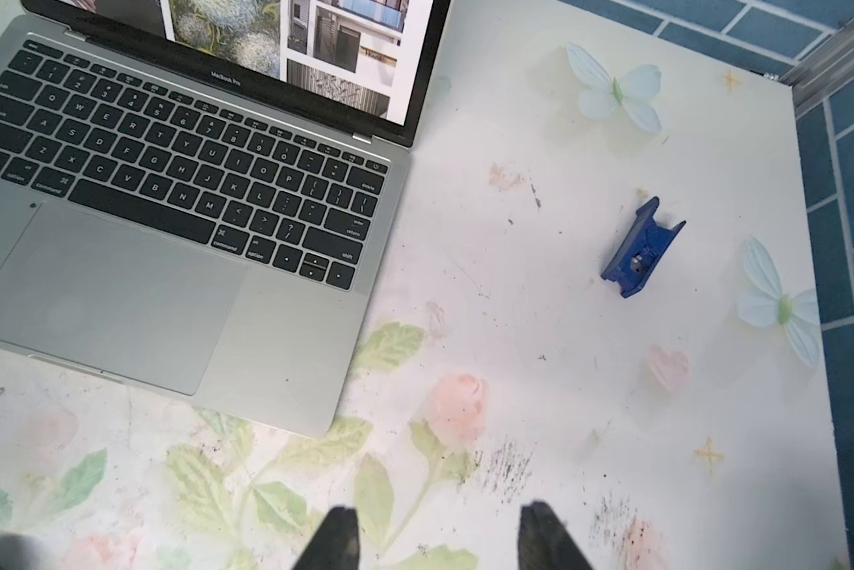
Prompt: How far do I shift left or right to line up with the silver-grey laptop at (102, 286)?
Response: Should be 216 mm to the left.

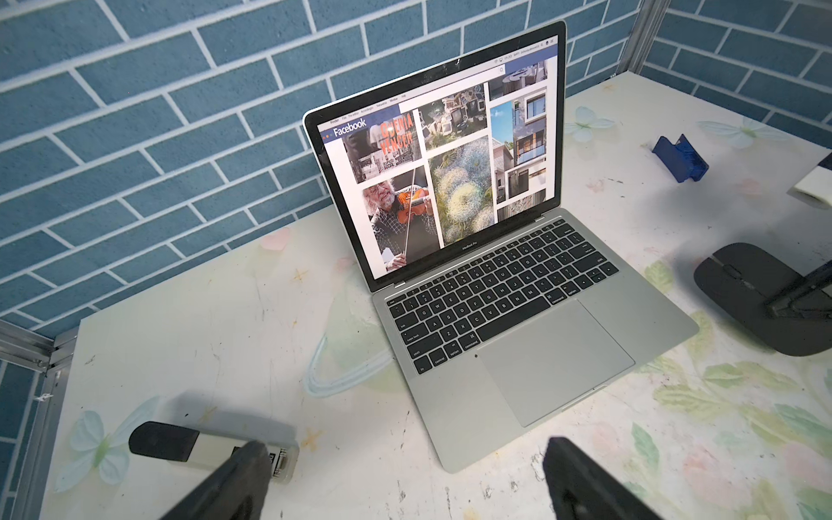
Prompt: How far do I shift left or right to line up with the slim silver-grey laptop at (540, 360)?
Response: Should be 145 mm to the right.

